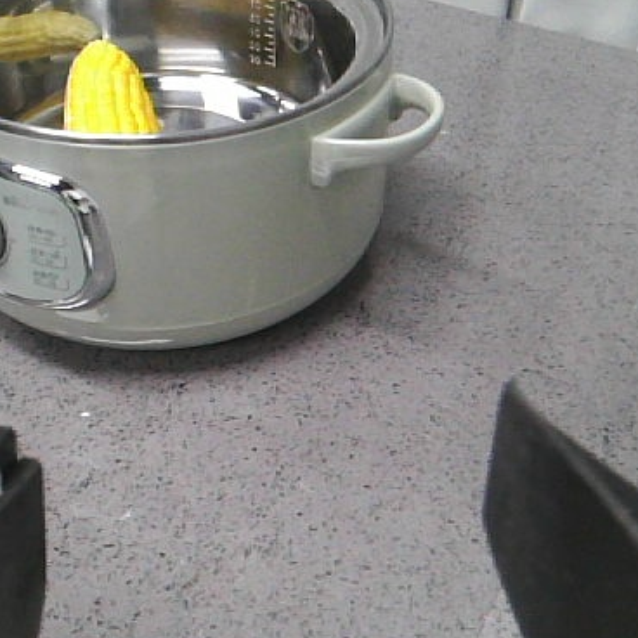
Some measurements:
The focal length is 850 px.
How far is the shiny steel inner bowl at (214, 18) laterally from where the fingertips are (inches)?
Left 0.9 inches.
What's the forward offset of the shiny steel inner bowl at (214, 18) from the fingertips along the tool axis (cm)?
Approx. 43.8 centimetres.
